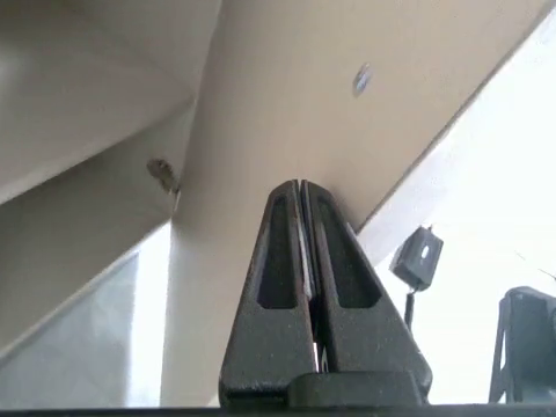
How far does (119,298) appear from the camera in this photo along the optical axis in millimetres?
721

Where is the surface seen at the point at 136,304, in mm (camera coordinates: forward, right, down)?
(732, -276, 187)

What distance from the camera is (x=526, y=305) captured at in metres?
0.40

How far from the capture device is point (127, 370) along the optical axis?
668 mm

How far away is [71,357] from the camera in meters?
0.63

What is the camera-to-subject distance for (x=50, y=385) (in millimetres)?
600

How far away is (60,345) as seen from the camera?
0.63m

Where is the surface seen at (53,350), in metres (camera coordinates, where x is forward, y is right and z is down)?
(0.626, -0.377, 0.239)

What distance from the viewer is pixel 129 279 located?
747mm

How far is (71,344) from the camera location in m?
0.64

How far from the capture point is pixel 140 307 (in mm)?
733

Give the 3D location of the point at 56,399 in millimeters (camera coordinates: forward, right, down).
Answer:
(594, -356, 306)
